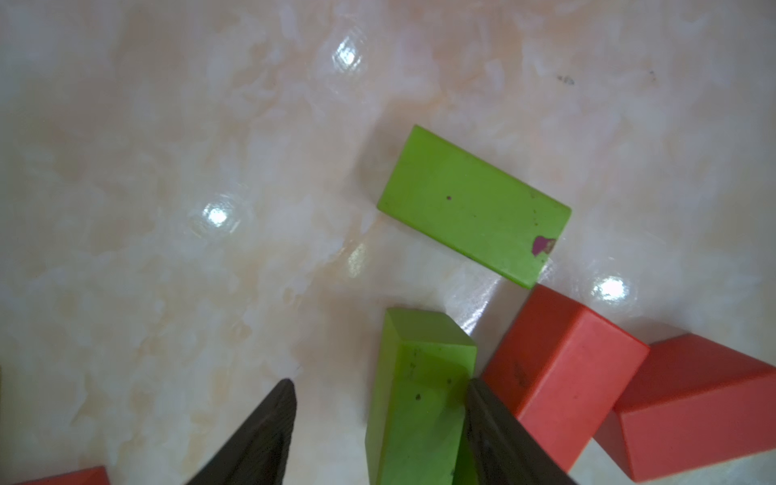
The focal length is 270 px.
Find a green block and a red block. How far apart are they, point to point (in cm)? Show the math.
Green block: at (448, 194), depth ~ 9.1 cm
Red block: at (561, 367), depth ~ 9.6 cm
Offset in the image plane ~ 7.0 cm
Depth offset = 9.6 - 9.1 = 0.5 cm
Straight-line distance = sqrt(offset in the image plane**2 + depth offset**2) = sqrt(7.0**2 + 0.5**2) = 7.0 cm
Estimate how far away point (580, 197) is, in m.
0.12
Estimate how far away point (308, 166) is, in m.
0.12
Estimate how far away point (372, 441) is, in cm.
11.1
